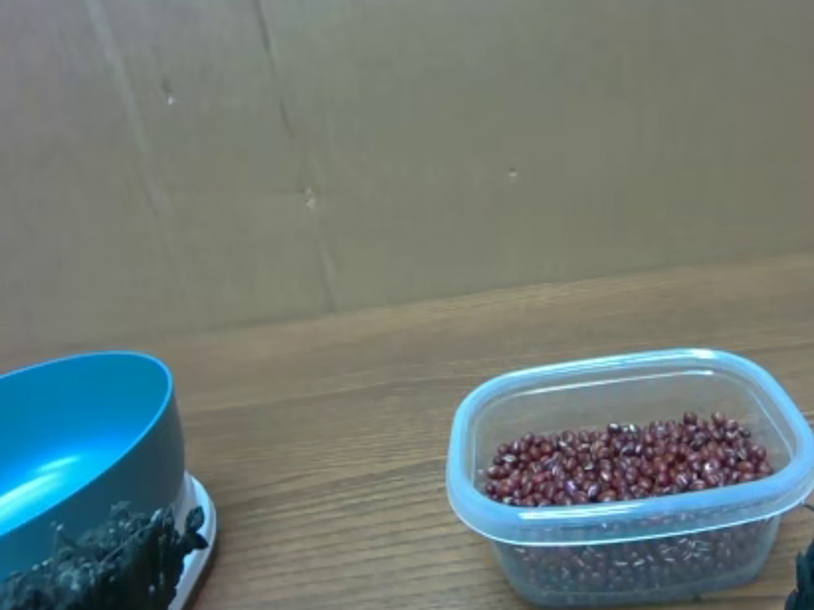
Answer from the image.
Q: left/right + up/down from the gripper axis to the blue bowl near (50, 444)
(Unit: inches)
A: left by 10.3 in, down by 6.0 in
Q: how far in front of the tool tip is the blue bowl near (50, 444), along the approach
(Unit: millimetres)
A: 235 mm
